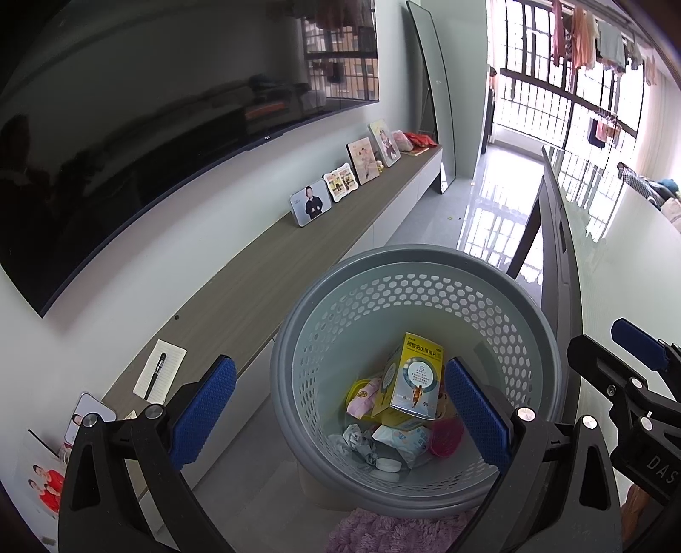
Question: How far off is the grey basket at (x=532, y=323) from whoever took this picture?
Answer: 20.1 centimeters

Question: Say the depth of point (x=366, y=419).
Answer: 32.9 centimeters

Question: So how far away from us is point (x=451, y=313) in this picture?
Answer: 30.8 centimeters

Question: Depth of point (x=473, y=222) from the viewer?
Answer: 150.3 centimeters

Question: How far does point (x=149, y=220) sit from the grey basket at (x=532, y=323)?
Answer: 74.0 centimeters

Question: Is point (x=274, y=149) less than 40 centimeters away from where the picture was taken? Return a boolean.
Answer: false

